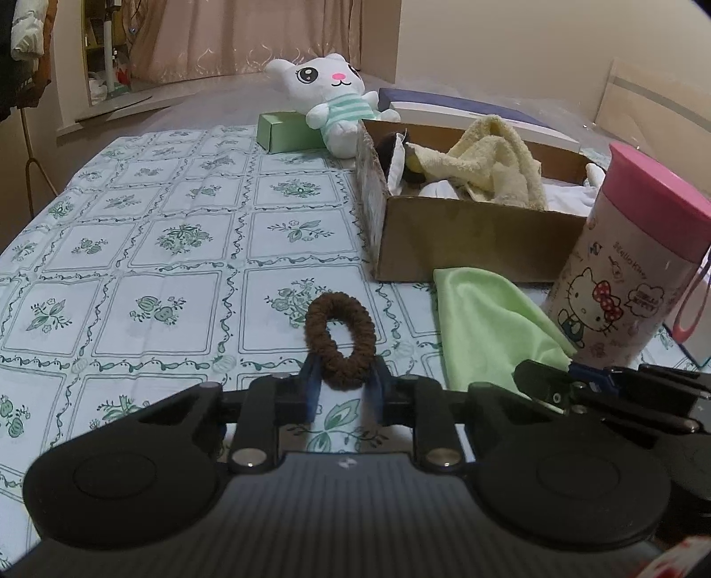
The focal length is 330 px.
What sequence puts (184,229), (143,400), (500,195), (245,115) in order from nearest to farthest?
(143,400)
(500,195)
(184,229)
(245,115)

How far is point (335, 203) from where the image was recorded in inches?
12.40

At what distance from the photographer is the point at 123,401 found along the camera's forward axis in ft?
0.457

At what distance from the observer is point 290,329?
0.624 ft

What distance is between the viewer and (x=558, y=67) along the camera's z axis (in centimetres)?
112.1

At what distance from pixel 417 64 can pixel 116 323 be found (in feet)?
4.480

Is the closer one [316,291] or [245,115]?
[316,291]

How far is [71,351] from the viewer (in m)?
0.155

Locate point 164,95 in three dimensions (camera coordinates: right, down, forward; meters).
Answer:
(-0.812, -0.829, 1.142)

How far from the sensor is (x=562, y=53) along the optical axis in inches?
42.09

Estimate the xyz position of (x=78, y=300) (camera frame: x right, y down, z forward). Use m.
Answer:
(-0.200, 0.014, 0.188)

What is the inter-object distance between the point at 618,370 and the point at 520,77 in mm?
1571

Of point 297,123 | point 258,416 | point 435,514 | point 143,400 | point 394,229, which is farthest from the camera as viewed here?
point 297,123

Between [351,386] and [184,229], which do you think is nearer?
[351,386]

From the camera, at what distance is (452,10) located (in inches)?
37.36

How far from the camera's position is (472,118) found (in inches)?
17.92

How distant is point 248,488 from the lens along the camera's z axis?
0.051 m

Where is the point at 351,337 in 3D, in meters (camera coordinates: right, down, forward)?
(0.003, 0.031, 0.185)

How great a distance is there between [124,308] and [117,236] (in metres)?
0.104

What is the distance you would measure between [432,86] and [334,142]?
106.7cm

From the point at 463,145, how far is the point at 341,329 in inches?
8.46

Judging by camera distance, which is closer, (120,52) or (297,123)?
(297,123)

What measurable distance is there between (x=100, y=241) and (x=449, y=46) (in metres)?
1.390
